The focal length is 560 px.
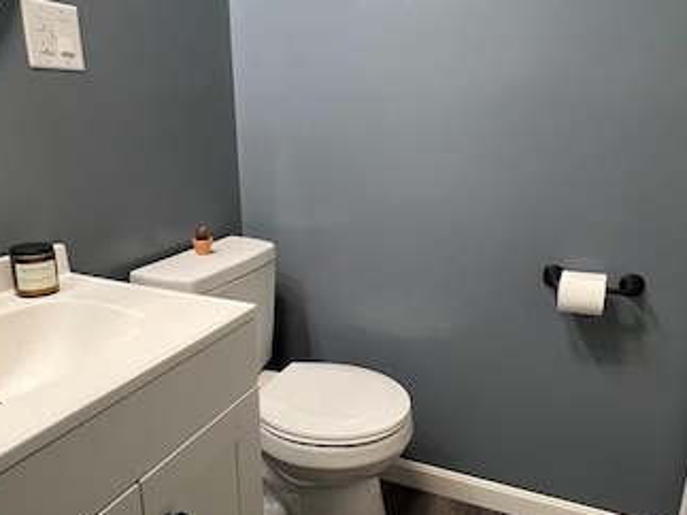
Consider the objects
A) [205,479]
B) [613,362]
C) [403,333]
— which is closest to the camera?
[205,479]

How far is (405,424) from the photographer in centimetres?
138

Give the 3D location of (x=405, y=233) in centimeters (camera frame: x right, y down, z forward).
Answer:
(18, -7, 157)

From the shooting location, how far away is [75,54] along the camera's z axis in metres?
1.26

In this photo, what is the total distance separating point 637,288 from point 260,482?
981mm

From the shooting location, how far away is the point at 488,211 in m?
1.45

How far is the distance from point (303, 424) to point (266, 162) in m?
0.80

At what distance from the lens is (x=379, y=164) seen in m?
1.56

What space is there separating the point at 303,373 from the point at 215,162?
67 centimetres

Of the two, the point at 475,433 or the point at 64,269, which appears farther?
the point at 475,433

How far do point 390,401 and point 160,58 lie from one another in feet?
3.45

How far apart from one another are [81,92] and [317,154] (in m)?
0.62

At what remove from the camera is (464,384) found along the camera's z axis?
5.31ft

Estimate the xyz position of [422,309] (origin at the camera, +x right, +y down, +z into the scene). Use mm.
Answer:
(238, 153, 1617)

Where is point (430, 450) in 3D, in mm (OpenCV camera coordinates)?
(283, 609, 1738)

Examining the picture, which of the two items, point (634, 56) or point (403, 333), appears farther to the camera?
point (403, 333)

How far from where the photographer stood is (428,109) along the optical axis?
57.2 inches

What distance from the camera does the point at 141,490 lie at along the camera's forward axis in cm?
84

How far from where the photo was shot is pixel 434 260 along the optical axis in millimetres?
1554

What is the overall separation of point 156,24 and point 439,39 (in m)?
0.71

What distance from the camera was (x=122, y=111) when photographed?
138 centimetres

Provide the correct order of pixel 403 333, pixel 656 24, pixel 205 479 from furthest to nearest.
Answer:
pixel 403 333 → pixel 656 24 → pixel 205 479

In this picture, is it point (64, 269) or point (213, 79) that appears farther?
point (213, 79)
